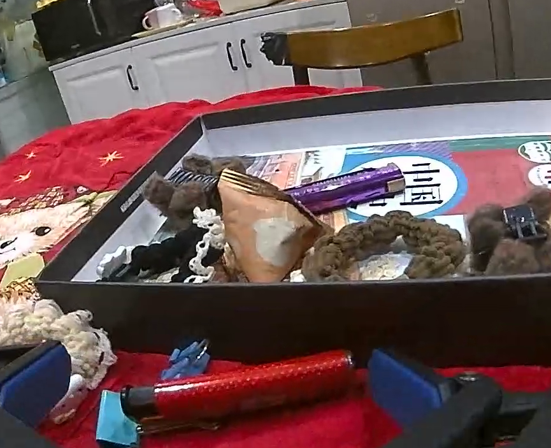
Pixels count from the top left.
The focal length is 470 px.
shallow black box in view = YES
lens-to-point (443, 246) distance (centimeters) = 18.6
can pixel = Can not found
tan folded packet position in the image = (267, 234)
point-to-point distance point (371, 33)–point (221, 243) (centimeters) = 91.0
